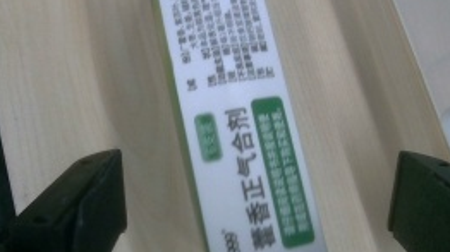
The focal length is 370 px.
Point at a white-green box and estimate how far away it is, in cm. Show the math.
Location: (267, 247)
Opposite edges: (183, 120), (287, 97)
Span in pixels = sqrt((287 - 183)^2 + (120 - 97)^2) = 107 px
Actual span: about 2.5 cm
Distance = focal length * actual span / span in pixels = 370 * 2.5 / 107 = 8.6 cm
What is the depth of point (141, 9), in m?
0.190
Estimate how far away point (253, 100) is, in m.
0.088
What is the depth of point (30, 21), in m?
0.183
